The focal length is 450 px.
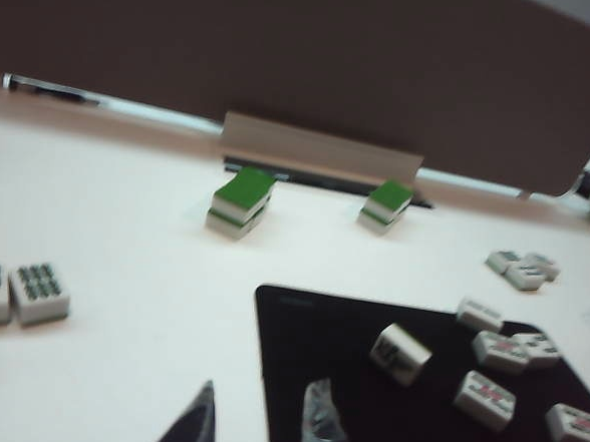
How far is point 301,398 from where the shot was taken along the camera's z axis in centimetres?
35.3

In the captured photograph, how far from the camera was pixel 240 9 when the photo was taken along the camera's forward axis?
0.651 metres

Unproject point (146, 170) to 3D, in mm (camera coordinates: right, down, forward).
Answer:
(-188, -64, 587)

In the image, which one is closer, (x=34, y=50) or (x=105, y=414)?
(x=105, y=414)

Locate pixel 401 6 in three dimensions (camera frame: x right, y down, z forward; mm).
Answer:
(162, -325, 692)

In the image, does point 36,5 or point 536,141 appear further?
point 536,141

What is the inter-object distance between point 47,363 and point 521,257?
0.676m

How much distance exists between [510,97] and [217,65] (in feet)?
1.731

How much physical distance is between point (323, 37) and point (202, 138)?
0.245 metres

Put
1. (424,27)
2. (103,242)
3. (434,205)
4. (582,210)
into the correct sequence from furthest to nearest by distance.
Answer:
(582,210), (434,205), (424,27), (103,242)

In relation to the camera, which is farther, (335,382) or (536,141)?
(536,141)

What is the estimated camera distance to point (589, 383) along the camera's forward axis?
0.492 meters

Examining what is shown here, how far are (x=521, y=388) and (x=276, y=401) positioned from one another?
25.9 centimetres

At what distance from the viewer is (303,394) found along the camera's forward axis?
0.358m

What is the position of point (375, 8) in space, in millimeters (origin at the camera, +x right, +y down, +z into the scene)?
(121, -319, 687)

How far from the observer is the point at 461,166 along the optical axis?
90.1 cm

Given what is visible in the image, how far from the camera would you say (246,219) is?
50.9 centimetres

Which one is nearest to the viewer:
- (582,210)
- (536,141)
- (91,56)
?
(91,56)

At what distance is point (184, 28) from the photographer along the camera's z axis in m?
0.653

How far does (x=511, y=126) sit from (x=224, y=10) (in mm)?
570

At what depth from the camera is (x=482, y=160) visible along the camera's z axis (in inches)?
35.55

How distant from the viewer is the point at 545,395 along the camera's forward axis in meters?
0.447

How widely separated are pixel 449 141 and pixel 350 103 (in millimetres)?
221
